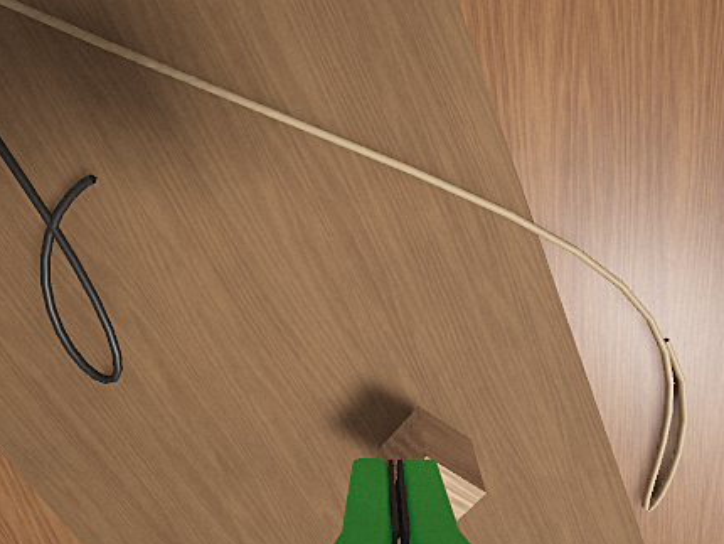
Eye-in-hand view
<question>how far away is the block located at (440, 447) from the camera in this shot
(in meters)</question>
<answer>0.239 m.</answer>
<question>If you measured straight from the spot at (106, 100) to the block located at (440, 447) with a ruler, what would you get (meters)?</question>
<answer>0.221 m.</answer>
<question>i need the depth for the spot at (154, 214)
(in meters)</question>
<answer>0.222 m.</answer>
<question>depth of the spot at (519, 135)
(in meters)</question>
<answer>0.207 m.</answer>
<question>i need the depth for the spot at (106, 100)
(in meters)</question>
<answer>0.204 m.</answer>
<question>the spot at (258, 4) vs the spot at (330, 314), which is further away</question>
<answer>The spot at (330, 314).</answer>
